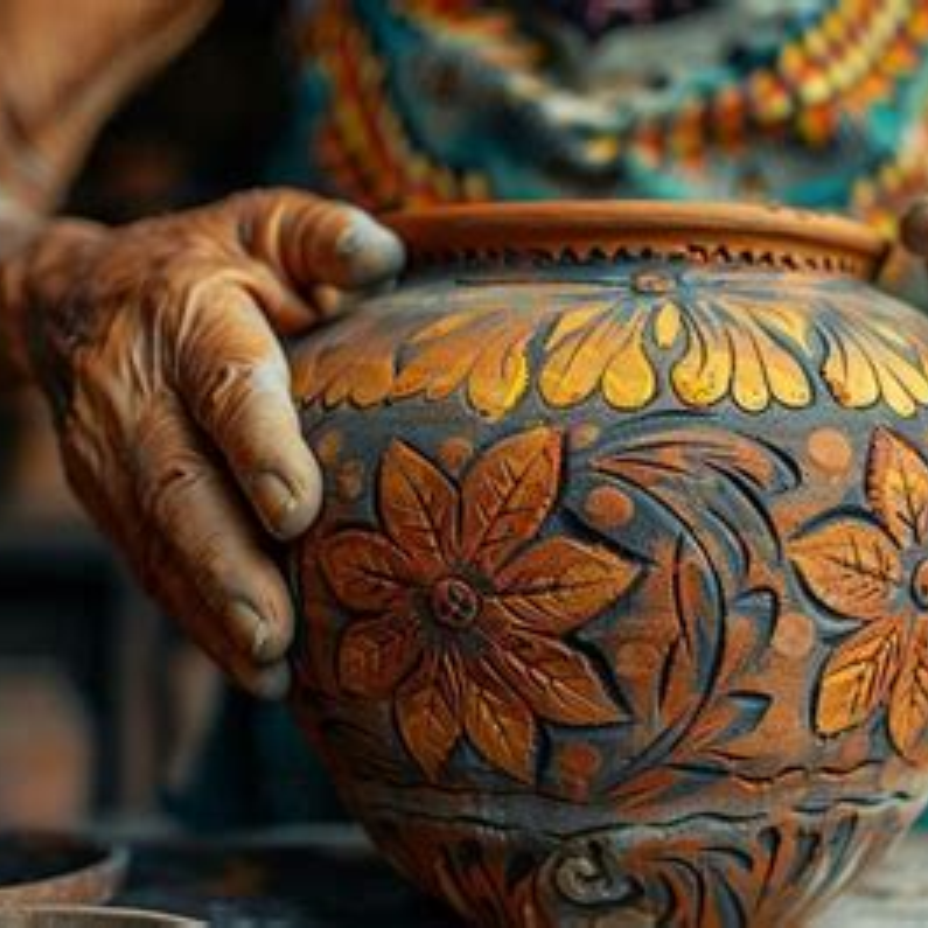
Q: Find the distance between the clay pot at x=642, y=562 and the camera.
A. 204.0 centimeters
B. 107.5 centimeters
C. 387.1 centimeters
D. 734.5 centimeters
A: B
